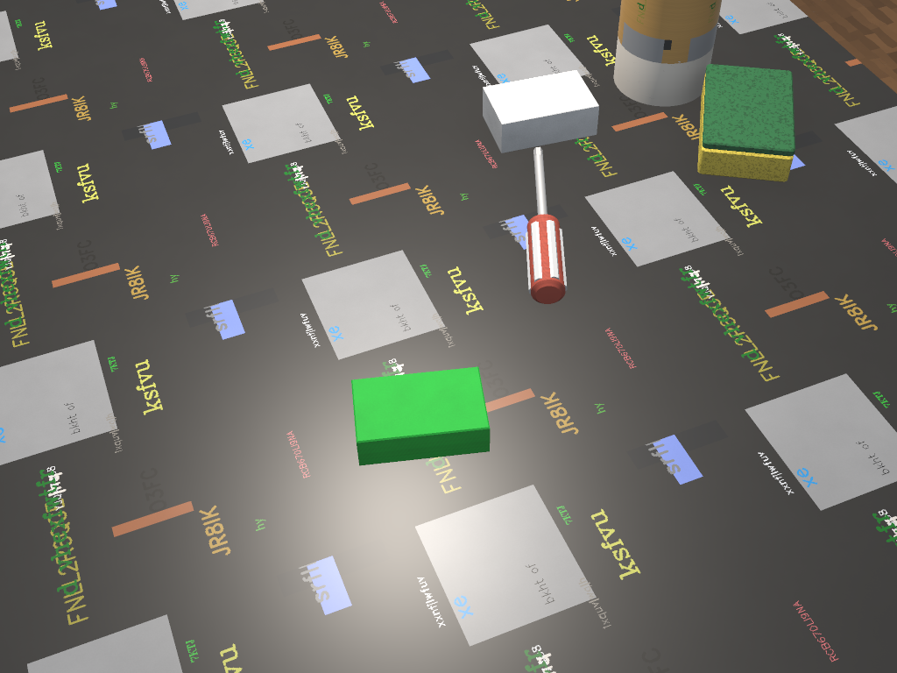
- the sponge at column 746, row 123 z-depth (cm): 84.5
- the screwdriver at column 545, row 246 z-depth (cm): 76.9
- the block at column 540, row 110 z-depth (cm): 86.4
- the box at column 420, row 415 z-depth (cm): 67.3
